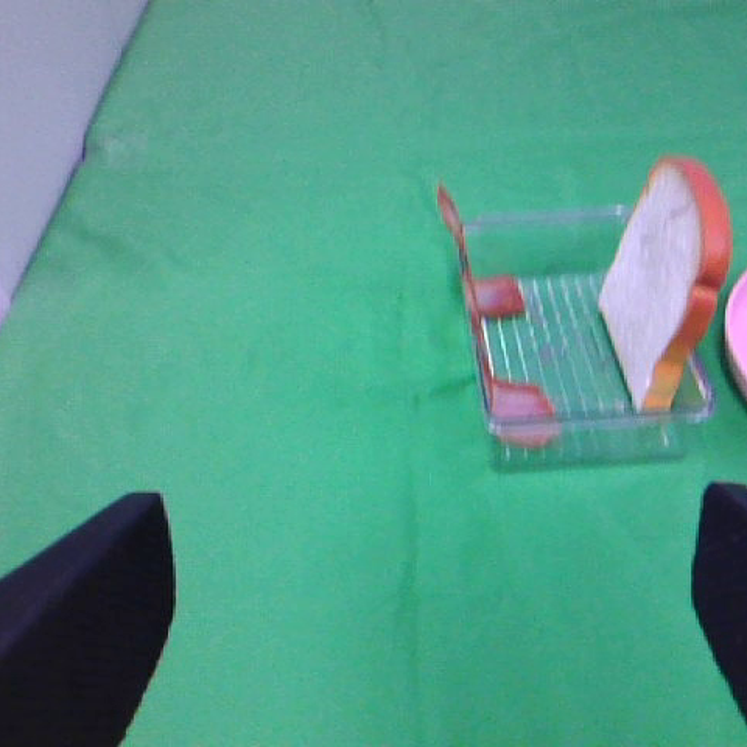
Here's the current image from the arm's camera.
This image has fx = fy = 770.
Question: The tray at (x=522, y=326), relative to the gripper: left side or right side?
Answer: I'm going with right.

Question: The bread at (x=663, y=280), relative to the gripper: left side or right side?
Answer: I'm going with right.

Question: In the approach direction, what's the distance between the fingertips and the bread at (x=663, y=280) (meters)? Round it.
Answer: I'd say 0.34m.

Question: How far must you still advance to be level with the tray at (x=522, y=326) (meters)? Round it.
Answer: Looks like 0.42m.

